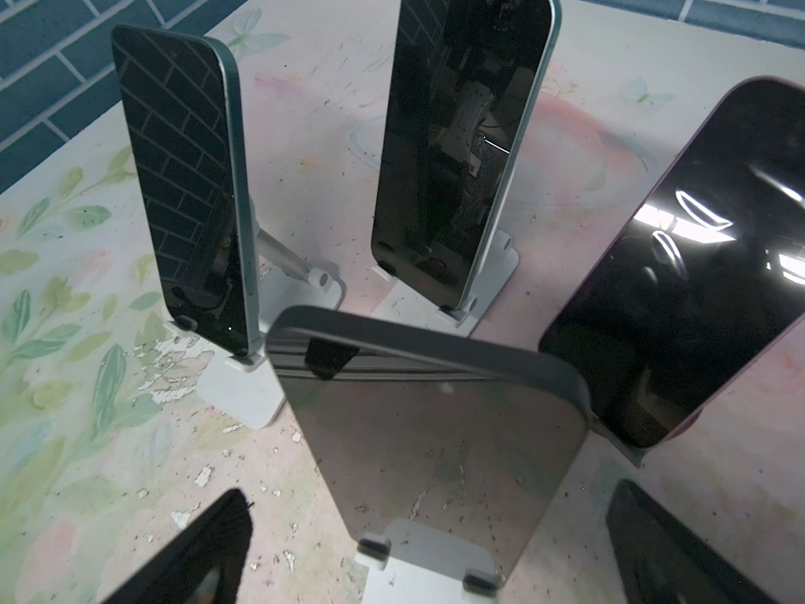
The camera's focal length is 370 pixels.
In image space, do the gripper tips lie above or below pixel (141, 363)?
Below
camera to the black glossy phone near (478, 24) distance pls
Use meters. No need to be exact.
0.15
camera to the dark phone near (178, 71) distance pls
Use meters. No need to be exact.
0.15
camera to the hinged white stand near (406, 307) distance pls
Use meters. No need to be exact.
0.27
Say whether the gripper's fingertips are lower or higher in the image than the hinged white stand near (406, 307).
Lower
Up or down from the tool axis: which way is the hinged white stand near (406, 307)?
down
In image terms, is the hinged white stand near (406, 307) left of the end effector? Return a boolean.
True
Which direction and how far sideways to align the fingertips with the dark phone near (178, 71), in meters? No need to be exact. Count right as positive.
-0.10
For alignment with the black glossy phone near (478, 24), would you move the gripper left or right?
right
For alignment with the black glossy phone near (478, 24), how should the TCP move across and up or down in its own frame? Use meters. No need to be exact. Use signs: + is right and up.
[0.02, 0.11]
